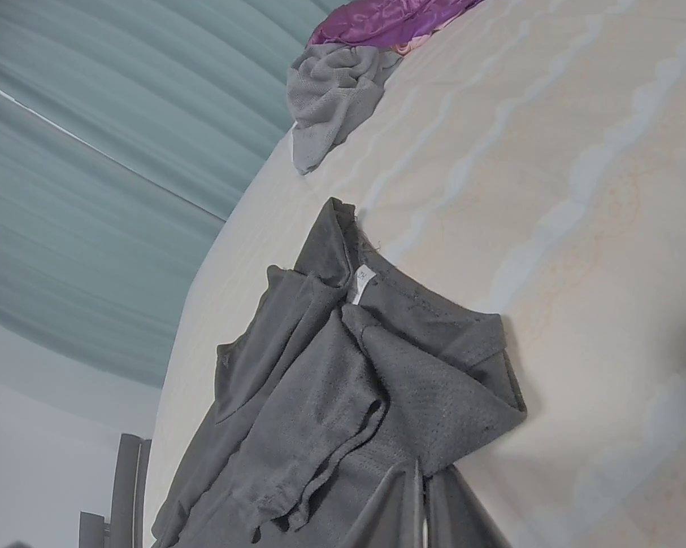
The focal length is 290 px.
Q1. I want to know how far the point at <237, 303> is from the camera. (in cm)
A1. The depth is 43.3 cm.

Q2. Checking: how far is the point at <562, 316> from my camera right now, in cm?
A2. Depth: 7.8 cm.

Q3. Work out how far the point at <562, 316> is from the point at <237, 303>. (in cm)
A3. Close to 42.3 cm.

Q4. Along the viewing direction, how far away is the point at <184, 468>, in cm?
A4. Depth: 31.2 cm.

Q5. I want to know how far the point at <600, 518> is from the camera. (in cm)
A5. That's 4.0 cm.

